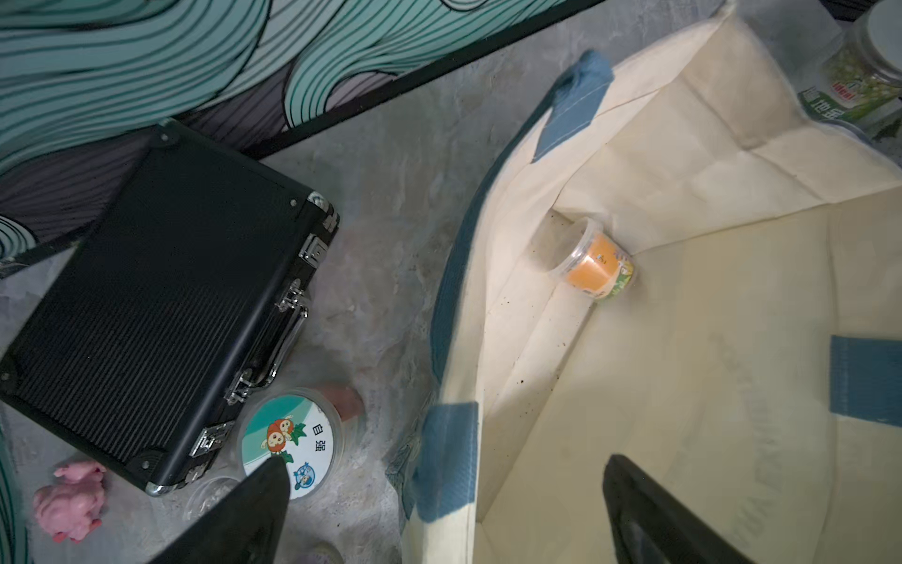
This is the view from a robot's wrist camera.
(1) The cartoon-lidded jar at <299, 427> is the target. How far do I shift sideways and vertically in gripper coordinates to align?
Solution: Left by 4.7in, then down by 4.8in.
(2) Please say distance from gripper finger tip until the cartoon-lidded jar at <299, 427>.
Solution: Approximately 8.2in.
